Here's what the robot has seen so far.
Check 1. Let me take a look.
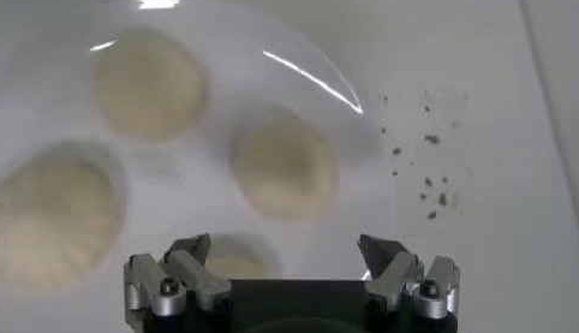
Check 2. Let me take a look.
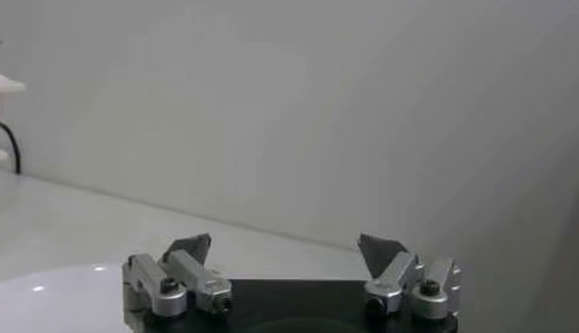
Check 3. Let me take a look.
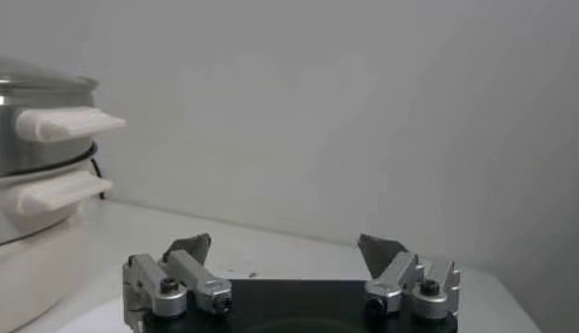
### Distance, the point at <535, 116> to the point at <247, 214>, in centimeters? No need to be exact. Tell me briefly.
Just about 44 centimetres.

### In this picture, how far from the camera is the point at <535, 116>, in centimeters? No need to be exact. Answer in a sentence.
That's 55 centimetres.

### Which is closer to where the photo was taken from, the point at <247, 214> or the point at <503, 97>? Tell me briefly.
The point at <503, 97>, by the look of it.

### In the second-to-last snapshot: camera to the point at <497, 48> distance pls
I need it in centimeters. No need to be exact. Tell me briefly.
Close to 54 centimetres.

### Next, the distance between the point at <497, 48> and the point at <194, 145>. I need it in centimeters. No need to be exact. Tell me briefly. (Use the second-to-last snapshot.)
~44 centimetres

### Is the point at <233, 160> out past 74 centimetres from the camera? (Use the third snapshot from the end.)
No.

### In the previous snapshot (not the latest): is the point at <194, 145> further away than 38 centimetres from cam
Yes.

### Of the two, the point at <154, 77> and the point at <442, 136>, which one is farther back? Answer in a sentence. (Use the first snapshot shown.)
It's the point at <442, 136>.

